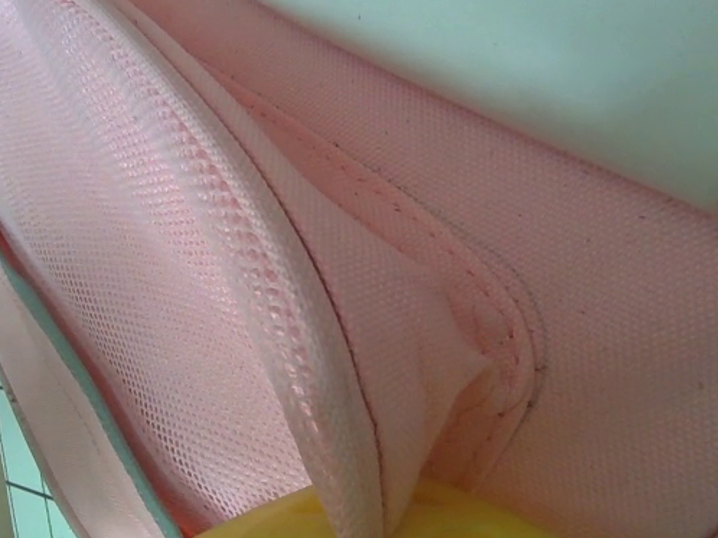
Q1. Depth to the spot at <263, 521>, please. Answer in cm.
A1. It's about 7.2 cm away.

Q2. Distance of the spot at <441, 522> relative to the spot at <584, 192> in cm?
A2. I'd say 5.5 cm.

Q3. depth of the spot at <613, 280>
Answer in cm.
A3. 8.5 cm.

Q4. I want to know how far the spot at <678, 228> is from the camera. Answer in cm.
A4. Depth: 8.5 cm.

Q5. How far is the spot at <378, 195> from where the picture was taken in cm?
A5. The depth is 10.1 cm.

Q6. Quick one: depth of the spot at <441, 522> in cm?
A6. 7.1 cm, roughly.

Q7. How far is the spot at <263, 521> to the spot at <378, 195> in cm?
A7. 5.6 cm or so.

